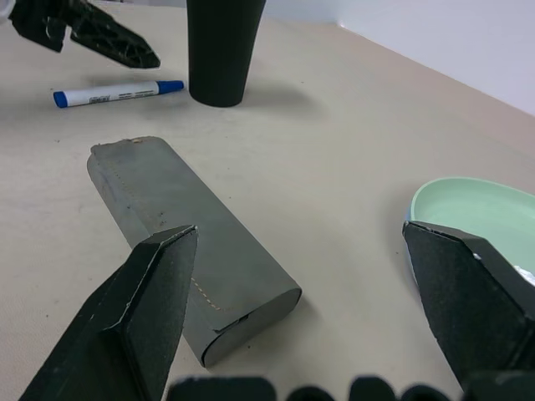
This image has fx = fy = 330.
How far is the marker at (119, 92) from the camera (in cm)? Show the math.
True span ≈ 12.4 cm
Edges: (54, 100), (183, 85)
Span in pixels = √((183 − 54)² + (100 − 85)²) = 130 px
Distance = focal length × true span / span in pixels = 330 × 12.4 / 130 = 31.5 cm
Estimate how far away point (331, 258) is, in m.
0.21
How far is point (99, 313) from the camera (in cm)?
6.0
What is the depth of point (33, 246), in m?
0.18
